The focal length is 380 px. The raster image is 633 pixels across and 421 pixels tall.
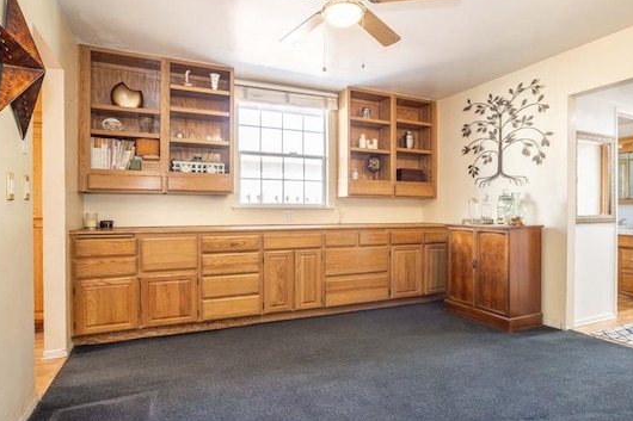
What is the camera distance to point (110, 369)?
8.90 feet

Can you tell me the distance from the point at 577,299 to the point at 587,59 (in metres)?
2.24

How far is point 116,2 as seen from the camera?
2804 millimetres

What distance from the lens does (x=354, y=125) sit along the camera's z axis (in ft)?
15.7

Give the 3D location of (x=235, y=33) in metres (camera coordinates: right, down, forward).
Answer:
(-0.66, -1.46, 3.21)

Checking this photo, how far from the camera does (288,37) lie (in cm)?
268

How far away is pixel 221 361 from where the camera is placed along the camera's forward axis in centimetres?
281

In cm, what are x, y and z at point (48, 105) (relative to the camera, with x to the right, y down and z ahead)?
(-195, -77, 291)

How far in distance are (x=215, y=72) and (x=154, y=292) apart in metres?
2.24

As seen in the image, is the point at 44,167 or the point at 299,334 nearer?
the point at 44,167

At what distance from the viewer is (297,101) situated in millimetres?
4488

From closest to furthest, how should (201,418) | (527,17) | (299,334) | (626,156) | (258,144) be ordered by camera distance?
(201,418) → (527,17) → (299,334) → (258,144) → (626,156)

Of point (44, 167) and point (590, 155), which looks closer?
point (44, 167)

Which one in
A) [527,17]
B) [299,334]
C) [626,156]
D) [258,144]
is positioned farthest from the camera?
[626,156]

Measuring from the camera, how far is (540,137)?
11.9 ft

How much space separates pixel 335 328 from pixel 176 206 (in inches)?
81.2

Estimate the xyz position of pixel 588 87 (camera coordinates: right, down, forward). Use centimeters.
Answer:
(239, -108, 320)

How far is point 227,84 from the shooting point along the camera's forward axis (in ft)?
13.3

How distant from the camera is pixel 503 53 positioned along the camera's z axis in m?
3.42

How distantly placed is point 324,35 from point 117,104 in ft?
6.64

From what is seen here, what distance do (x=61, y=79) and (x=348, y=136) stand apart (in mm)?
2749

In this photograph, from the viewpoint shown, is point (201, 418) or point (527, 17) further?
point (527, 17)

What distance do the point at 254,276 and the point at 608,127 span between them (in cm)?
399
